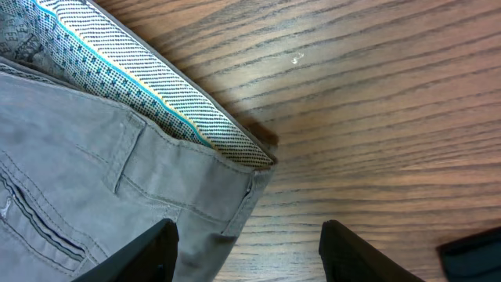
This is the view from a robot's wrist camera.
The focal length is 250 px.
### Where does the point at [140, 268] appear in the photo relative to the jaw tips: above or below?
below

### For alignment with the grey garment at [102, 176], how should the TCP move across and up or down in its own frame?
left 11.0 centimeters, down 3.2 centimeters

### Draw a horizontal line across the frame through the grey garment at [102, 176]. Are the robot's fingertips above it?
no

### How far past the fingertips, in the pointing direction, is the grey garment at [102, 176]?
8.8 centimeters

